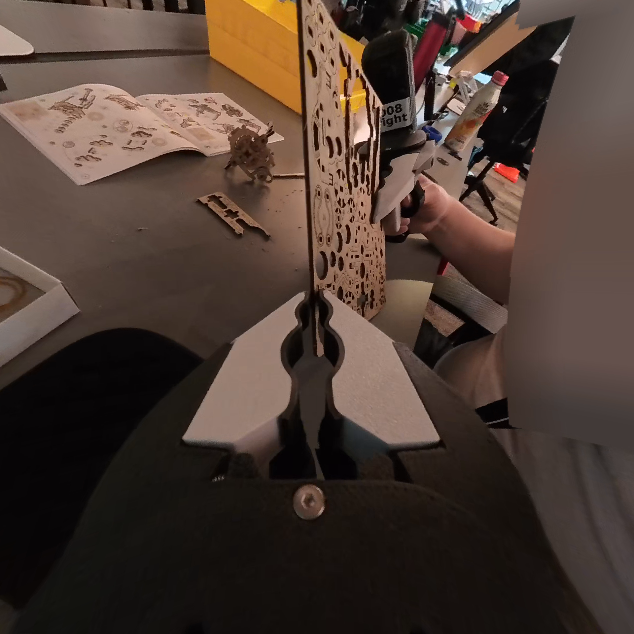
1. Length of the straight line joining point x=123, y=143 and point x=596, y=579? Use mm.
542 mm.
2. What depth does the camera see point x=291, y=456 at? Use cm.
17.3 cm.
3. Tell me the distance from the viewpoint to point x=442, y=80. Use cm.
131.0 cm.
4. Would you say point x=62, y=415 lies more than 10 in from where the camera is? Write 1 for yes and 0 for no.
0
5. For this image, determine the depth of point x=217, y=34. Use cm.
49.0 cm.
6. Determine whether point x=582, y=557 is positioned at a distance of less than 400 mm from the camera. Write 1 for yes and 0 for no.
1
